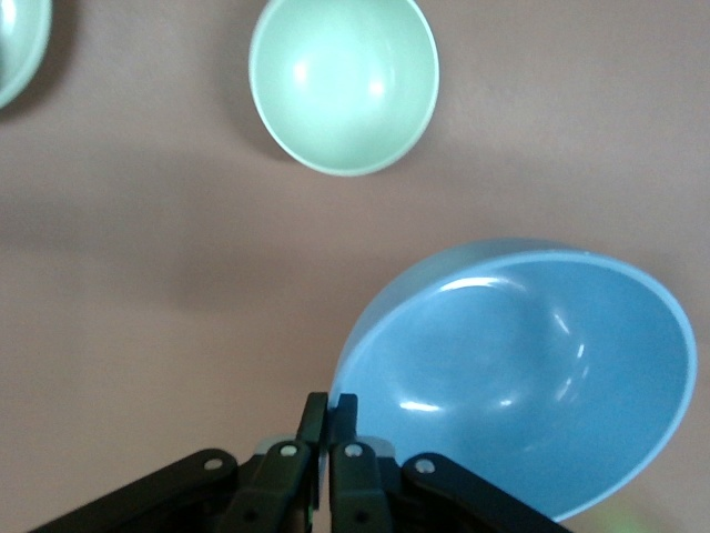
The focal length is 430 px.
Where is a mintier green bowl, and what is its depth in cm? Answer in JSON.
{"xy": [344, 83], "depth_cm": 34.6}
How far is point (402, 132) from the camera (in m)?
0.34
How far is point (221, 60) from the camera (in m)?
0.33
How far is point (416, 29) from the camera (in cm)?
30.7
